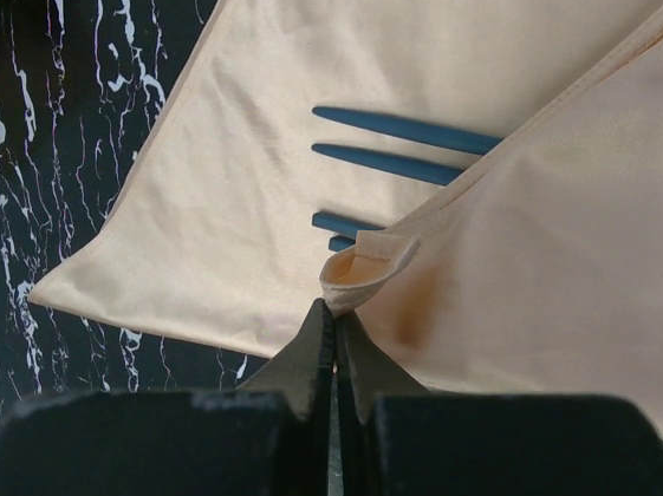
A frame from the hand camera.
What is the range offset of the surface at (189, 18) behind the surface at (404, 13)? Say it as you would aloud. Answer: six centimetres
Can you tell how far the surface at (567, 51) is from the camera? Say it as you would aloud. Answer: seventeen centimetres
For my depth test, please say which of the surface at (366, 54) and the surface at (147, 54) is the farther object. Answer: the surface at (147, 54)
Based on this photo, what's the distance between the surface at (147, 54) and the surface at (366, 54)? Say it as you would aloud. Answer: fifteen centimetres
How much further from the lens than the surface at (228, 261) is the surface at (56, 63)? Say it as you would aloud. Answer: six centimetres
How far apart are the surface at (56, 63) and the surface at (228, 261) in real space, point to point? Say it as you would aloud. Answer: twenty centimetres
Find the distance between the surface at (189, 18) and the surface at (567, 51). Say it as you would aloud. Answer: twenty centimetres
